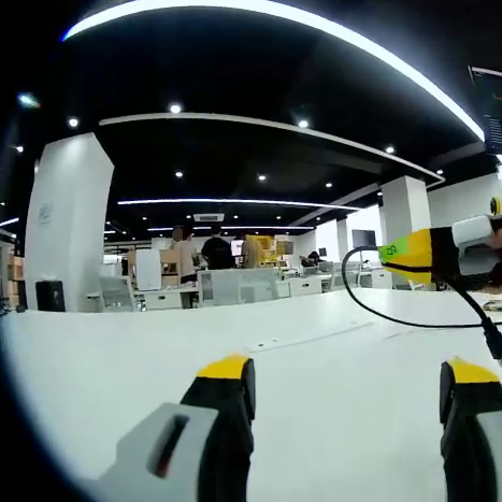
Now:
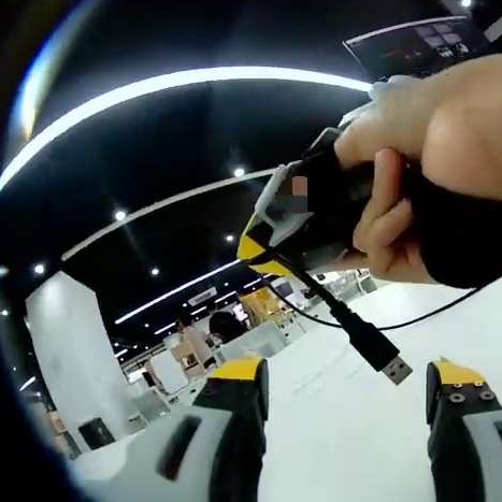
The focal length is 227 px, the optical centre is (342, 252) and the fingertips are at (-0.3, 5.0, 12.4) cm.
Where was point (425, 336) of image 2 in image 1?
[437, 342]
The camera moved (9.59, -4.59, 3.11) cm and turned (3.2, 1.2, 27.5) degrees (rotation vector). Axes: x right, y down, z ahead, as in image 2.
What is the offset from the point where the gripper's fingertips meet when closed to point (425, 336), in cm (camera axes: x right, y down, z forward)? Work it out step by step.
Match in image 1: (437, 342)
Lens distortion: too large to triangulate
Estimated depth ≈ 31.0 cm
Right of the camera ≈ 12.4 cm
Down from the camera ≈ 12.7 cm
From the fingertips = (right, down, depth) - fingertips = (12.4, 12.7, 31.0) - (-0.3, 5.0, 12.4) = (12.7, 7.7, 18.6) cm
Is that point where the fingertips would close? no
